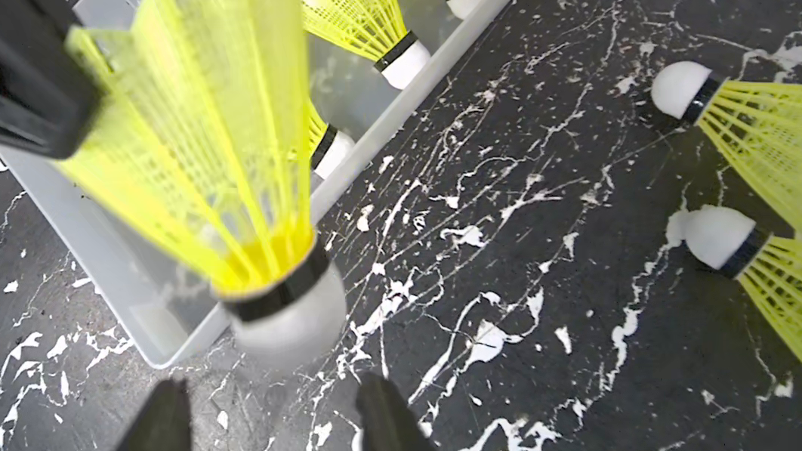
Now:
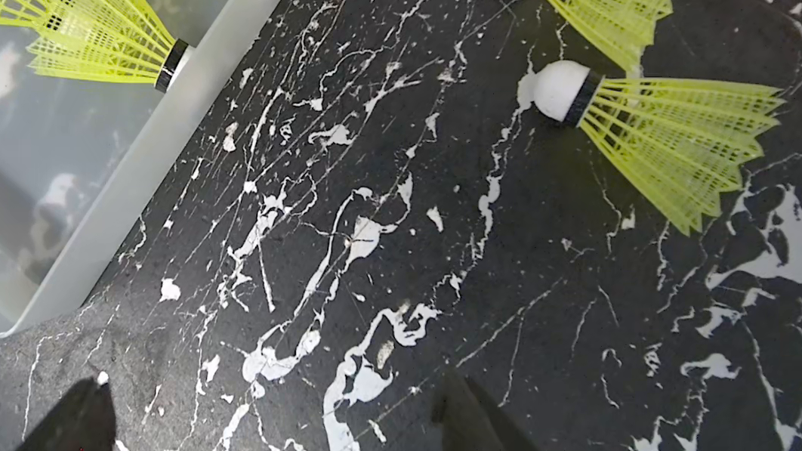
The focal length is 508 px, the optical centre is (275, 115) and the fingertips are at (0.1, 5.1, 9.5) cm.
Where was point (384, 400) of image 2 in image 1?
out of view
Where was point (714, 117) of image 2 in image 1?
out of view
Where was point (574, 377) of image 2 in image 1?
out of view
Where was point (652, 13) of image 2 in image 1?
out of view
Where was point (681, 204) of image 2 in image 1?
out of view
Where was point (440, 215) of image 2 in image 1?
[569, 337]
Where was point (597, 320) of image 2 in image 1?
out of view
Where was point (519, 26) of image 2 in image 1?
[676, 160]
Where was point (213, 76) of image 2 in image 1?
[358, 161]
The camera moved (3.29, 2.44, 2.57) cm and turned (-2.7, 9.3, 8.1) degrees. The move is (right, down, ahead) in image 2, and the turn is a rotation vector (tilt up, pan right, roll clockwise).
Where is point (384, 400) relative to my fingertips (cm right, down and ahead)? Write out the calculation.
Match in image 1: out of view, so can't triangulate
Estimated depth ≈ 23.4 cm
Right of the camera ≈ 5.0 cm
Down from the camera ≈ 12.2 cm
From the fingertips = (right, down, depth) - fingertips = (5.0, 12.2, 23.4) - (0.1, 5.1, 9.5) = (4.9, 7.1, 13.9) cm
Between the fingers? no
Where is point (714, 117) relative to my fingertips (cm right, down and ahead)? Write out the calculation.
Match in image 1: out of view, so can't triangulate
Estimated depth ≈ 19.2 cm
Right of the camera = (x - centre x) × depth / focal length = (714 - 275) × 19.2 / 508 = 16.6 cm
Down from the camera = (y - centre y) × depth / focal length = (117 - 115) × 19.2 / 508 = 0.1 cm
From the fingertips = (right, down, depth) - fingertips = (16.6, 0.1, 19.2) - (0.1, 5.1, 9.5) = (16.5, -5.0, 9.7) cm
Between the fingers? no
